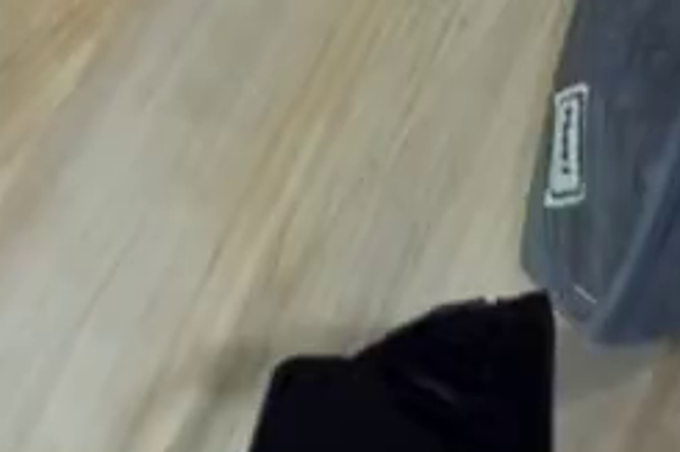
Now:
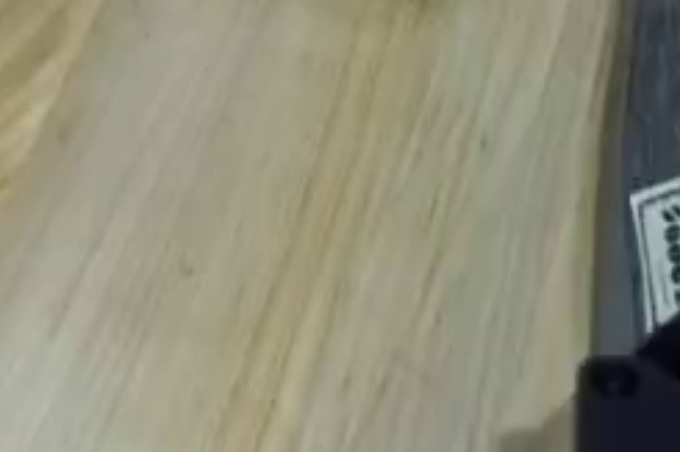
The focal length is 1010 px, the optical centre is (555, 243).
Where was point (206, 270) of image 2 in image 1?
[251, 80]
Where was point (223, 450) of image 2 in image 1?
[244, 207]
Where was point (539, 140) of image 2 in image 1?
[505, 26]
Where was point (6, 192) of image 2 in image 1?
[121, 0]
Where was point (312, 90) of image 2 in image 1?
out of view
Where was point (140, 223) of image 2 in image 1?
[210, 38]
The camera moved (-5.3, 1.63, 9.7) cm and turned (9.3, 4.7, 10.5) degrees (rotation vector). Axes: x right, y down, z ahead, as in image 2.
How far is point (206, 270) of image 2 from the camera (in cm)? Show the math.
Match in image 1: (251, 80)
Lens distortion: small
With the camera's turn undone = (251, 80) rotated by (-9.3, -4.7, -10.5) degrees = (151, 309)
Shift in x = 151 − 206 = -55 px
Pixels from centre = 151 − 555 = -404 px
Depth = (focal length × move right − pixels from centre × move ahead) / shift = (1010 × (-5.3) − (-404) × 9.7) / (-55) = (-5353 − (-3918.8)) / (-55) = -1434.2 / (-55) = 26.1 cm
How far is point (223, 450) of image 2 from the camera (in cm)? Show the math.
Match in image 1: (244, 207)
Lens distortion: small
With the camera's turn undone = (244, 207) rotated by (-9.3, -4.7, -10.5) degrees = (160, 440)
Shift in x = 160 − 223 = -63 px
Pixels from centre = 160 − 555 = -395 px
Depth = (focal length × move right − pixels from centre × move ahead) / shift = (1010 × (-5.3) − (-395) × 9.7) / (-63) = (-5353 − (-3831.5)) / (-63) = -1521.5 / (-63) = 24.2 cm
